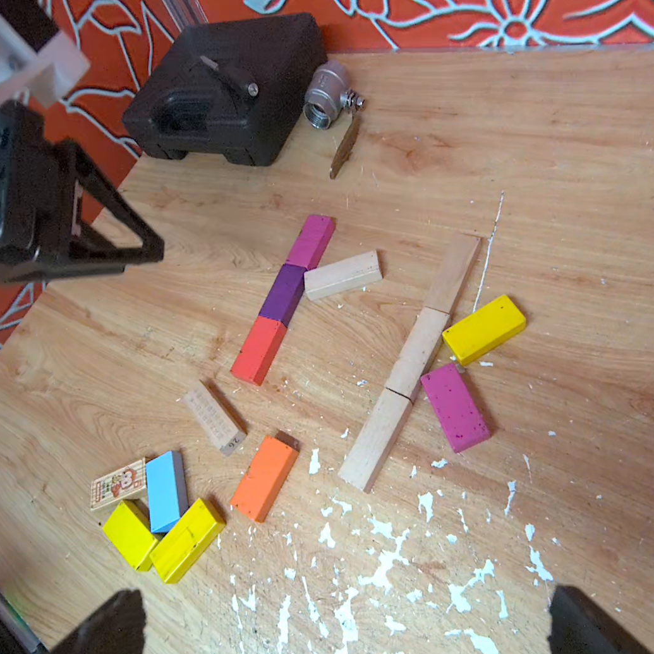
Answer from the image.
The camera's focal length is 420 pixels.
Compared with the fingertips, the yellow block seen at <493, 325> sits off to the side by 4.5in to the right.
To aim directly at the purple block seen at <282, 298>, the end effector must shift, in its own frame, down.
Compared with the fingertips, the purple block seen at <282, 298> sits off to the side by 2.7in to the left.
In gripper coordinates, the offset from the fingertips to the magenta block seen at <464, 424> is 3.3in to the right, 3.4in down and 8.0in forward.
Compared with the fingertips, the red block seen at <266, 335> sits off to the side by 3.2in to the left.
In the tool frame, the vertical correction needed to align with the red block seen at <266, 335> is 2.7in down.
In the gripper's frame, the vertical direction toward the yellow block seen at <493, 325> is down.
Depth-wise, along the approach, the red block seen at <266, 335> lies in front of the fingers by 12.5in.
